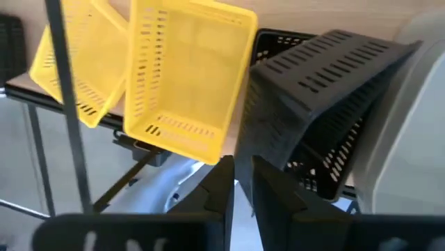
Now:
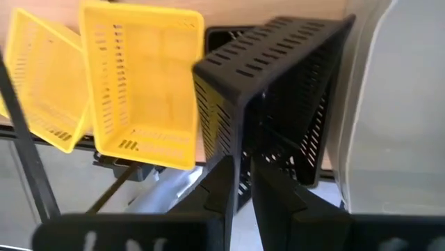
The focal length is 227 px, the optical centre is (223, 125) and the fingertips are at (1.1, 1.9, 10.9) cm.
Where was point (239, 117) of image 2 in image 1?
[300, 131]
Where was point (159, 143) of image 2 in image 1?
[185, 134]
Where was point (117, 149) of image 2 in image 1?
[143, 133]
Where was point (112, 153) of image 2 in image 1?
[138, 136]
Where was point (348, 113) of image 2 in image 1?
[385, 136]
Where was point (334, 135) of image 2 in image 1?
[365, 155]
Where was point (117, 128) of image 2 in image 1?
[146, 112]
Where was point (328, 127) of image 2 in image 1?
[360, 146]
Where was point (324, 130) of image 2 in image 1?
[356, 148]
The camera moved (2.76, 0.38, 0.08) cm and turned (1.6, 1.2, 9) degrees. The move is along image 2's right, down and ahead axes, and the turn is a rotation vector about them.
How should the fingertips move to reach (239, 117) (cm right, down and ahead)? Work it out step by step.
Same point in image 1: (300, 131)
Lens distortion: small
With the camera's turn undone = (300, 131) rotated by (-1.6, -1.2, -9) degrees = (295, 126)
Disparity in x = 295 - 239 = 56 px
Pixels from centre = 295 - 223 = 72 px
Depth = (focal length * move right - pixels from centre * move ahead) / disparity = (227 * 2.76 - 72 * 0.08) / 56 = (626.52 - 5.76) / 56 = 620.76 / 56 = 11.1 cm
Right of the camera = (x - centre x) * depth / focal length = (239 - 223) * 11.1 / 227 = 0.8 cm
Down from the camera = (y - centre y) * depth / focal length = (117 - 125) * 11.1 / 227 = -0.4 cm
Offset = (right, down, depth) - fingertips = (0.8, -0.4, 11.1) - (1.1, 1.9, 10.9) = (-0.3, -2.3, 0.2) cm
Between the fingers? no
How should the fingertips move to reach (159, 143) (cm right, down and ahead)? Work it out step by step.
Same point in image 1: (185, 134)
Lens distortion: small
With the camera's turn undone = (185, 134) rotated by (-1.6, -1.2, -9) degrees = (182, 147)
Disparity in x = 182 - 159 = 23 px
Pixels from centre = 182 - 223 = -41 px
Depth = (focal length * move right - pixels from centre * move ahead) / disparity = (227 * 2.76 - (-41) * 0.08) / 23 = (626.52 - (-3.28)) / 23 = 629.8 / 23 = 27.4 cm
Right of the camera = (x - centre x) * depth / focal length = (159 - 223) * 27.4 / 227 = -7.7 cm
Down from the camera = (y - centre y) * depth / focal length = (143 - 125) * 27.4 / 227 = 2.2 cm
Offset = (right, down, depth) - fingertips = (-7.7, 2.2, 27.4) - (1.1, 1.9, 10.9) = (-8.8, 0.3, 16.5) cm
Between the fingers? no
